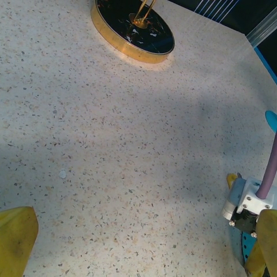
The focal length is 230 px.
I'm trying to tell which is farther from the camera, the coaster located at column 134, row 29 or the point at column 180, row 159.
The coaster located at column 134, row 29 is the farther one.
Which has the larger distance to the camera, the point at column 164, row 251 or the point at column 180, row 143?
The point at column 180, row 143 is farther.
How far do you reckon the point at column 164, row 251 is from the coaster located at column 134, row 29?
My estimate is 32.8cm.
What's the depth of the point at column 51, row 229 in this frame?
About 18.8cm.
What is the direct line distance between the point at column 180, row 159 and the point at column 3, row 72?
Roughly 23.0cm.
How far is the point at column 232, row 233 located from the point at column 51, row 229?
About 22.0cm apart.
